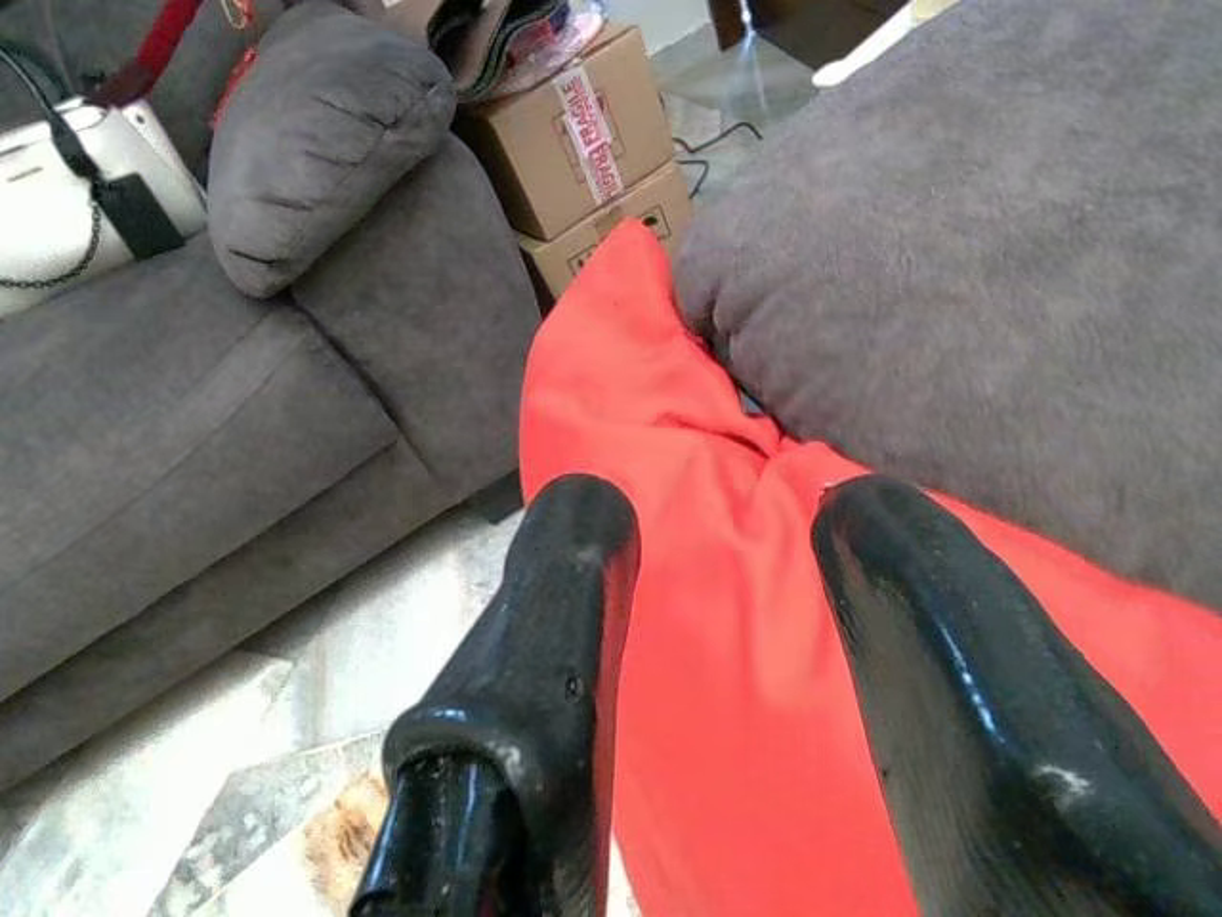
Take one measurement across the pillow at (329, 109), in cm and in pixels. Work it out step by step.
Real span ≈ 24.0 cm
Endpoints: (209, 223), (404, 39)
Span in the image = √((404 − 209)² + (223 − 39)²) = 268 px
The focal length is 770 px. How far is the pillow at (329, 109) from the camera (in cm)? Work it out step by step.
Depth = focal length × real span / span in the image = 770 × 24.0 / 268 = 69.0 cm
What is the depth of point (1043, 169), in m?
0.237
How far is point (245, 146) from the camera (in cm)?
67.0
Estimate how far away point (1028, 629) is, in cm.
6.7
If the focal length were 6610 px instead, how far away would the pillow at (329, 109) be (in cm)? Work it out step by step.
Depth = focal length × real span / span in the image = 6610 × 24.0 / 268 = 591.9 cm
